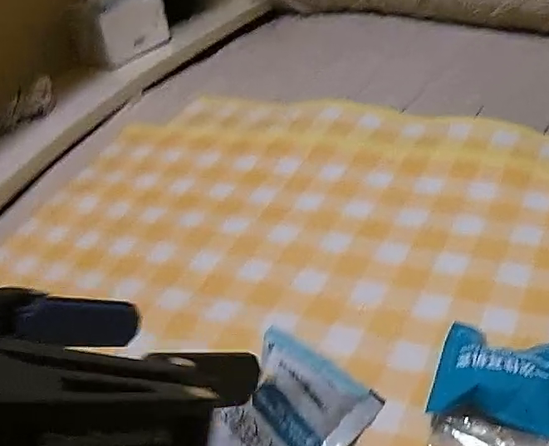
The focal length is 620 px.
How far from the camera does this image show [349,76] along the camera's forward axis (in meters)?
0.634

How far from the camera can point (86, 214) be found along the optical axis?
50.6 cm

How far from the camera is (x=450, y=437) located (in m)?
0.265

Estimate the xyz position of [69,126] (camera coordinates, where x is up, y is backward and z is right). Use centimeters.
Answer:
(10.7, -62.7, -21.9)

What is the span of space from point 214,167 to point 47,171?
0.195 meters

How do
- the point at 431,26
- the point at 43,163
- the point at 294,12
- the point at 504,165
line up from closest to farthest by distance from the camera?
the point at 504,165, the point at 43,163, the point at 431,26, the point at 294,12

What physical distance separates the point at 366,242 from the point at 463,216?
68 mm

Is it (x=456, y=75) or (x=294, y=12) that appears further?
(x=294, y=12)

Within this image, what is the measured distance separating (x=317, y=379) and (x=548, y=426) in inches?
4.37

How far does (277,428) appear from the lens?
27.1 centimetres

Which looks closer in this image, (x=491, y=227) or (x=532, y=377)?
(x=532, y=377)

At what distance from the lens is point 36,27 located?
2.712 ft

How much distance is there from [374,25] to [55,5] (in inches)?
18.53

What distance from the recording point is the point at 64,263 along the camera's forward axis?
0.453m

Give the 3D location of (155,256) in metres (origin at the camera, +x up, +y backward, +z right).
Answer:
(-0.021, -0.433, -0.084)

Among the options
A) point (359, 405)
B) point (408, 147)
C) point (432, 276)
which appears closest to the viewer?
point (359, 405)

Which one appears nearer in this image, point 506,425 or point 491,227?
point 506,425

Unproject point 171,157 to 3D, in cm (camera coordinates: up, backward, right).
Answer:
(6.0, -55.3, -9.4)

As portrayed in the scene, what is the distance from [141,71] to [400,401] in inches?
21.57

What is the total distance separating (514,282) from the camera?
34.1 cm

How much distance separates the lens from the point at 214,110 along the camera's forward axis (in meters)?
0.614

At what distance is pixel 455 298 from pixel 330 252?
0.091 metres

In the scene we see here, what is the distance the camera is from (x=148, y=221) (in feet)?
1.553
